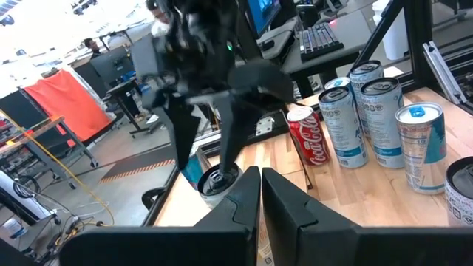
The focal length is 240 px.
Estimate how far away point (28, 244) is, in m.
2.64
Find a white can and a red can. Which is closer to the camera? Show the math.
White can: at (381, 91), depth: about 36.3 cm
Red can: at (306, 130), depth: about 47.2 cm
Comparison: 36.3 < 47.2
Closer to the camera: white can
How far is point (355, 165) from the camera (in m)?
0.46
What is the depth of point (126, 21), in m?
5.01
